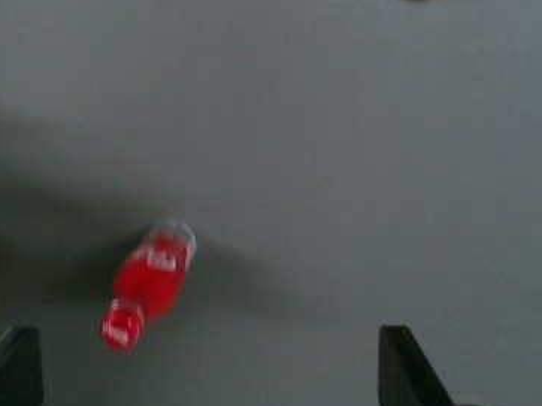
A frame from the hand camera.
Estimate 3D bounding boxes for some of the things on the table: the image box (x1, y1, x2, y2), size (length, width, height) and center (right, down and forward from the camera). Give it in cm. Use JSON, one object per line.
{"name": "red plastic bottle", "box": [100, 221, 196, 351], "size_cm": [5.0, 3.9, 19.0], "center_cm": [-10.0, 6.1, 50.4]}

